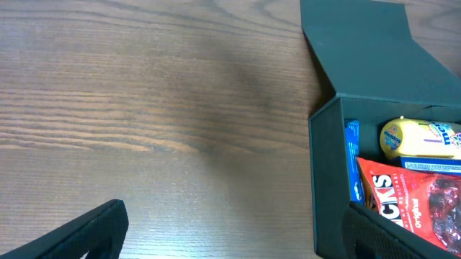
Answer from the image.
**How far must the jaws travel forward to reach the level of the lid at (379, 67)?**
258 millimetres

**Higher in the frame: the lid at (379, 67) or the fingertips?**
The lid at (379, 67)

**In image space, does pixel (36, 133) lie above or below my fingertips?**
Above

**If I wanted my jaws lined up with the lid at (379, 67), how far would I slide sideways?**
Right 205 millimetres

